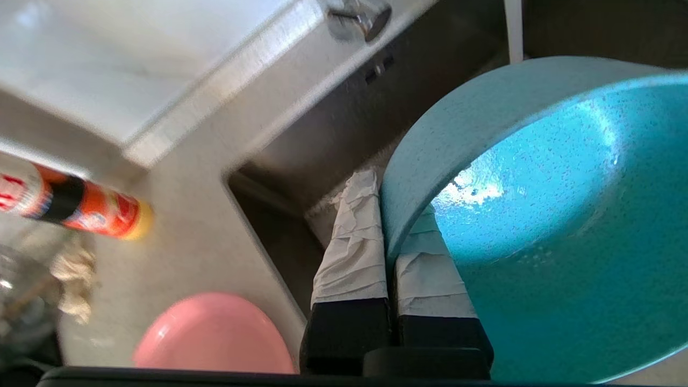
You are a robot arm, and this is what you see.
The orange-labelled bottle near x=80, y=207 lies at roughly 36.4 centimeters from the camera.
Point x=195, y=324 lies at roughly 37.3 centimeters from the camera.
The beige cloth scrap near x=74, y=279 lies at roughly 44.4 centimeters from the camera.
